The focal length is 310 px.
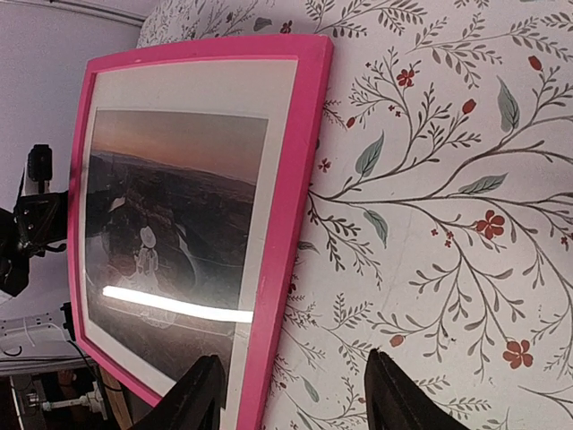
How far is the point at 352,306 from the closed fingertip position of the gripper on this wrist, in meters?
0.12

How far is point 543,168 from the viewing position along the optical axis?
0.392 ft

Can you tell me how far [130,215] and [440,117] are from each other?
30.3 centimetres

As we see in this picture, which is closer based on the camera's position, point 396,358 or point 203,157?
point 396,358

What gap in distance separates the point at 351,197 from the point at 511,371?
6.07 inches

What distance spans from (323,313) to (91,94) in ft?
1.24

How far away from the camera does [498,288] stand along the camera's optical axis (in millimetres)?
136

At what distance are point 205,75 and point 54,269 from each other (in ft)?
2.47

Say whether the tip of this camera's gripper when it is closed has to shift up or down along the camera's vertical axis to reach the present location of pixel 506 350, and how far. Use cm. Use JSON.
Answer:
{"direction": "down", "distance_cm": 2.4}

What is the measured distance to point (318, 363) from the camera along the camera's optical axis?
0.738ft

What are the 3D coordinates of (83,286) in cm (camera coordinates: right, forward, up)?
(-29.2, 36.1, -10.4)

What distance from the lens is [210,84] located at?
247mm

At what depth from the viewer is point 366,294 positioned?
0.647 ft

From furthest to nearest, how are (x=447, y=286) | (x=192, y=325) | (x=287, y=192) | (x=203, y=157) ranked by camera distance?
(x=192, y=325), (x=203, y=157), (x=287, y=192), (x=447, y=286)

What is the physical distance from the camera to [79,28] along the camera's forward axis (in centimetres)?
58.0

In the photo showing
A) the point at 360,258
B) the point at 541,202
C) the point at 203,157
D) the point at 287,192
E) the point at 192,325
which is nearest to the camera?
the point at 541,202

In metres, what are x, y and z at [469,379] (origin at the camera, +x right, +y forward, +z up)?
(0.108, 0.142, -0.099)

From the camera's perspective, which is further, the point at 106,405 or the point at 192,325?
the point at 106,405

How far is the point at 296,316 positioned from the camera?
24.3 centimetres

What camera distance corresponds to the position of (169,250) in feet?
0.92

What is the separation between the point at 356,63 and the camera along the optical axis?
0.20 m

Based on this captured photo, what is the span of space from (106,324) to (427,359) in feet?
1.27

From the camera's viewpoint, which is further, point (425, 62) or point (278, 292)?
point (278, 292)

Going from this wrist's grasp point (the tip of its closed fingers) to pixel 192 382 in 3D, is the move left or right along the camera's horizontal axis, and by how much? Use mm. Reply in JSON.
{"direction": "left", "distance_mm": 28}

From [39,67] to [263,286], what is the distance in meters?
0.81

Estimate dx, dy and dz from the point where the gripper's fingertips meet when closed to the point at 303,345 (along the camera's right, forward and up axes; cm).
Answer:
(1.1, 14.4, -5.7)

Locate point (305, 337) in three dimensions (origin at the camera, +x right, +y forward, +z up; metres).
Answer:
(0.014, 0.235, -0.101)
